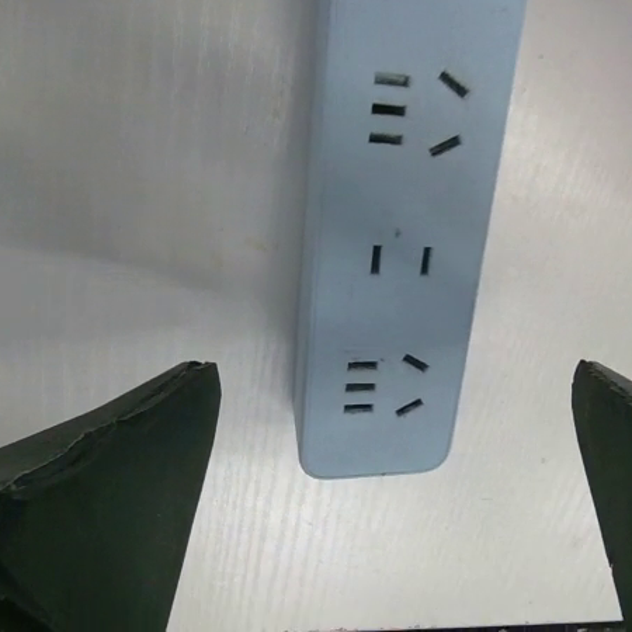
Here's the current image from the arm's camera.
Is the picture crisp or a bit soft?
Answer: A bit soft and grainy
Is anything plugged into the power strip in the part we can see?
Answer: No, all of its visible outlets are empty.
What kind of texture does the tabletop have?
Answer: Faint, fine streaks like wood grain
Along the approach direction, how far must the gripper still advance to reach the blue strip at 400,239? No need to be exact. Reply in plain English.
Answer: The forward distance from the fingertips along the gripper's axis to the blue strip at 400,239 is 0.03 m.
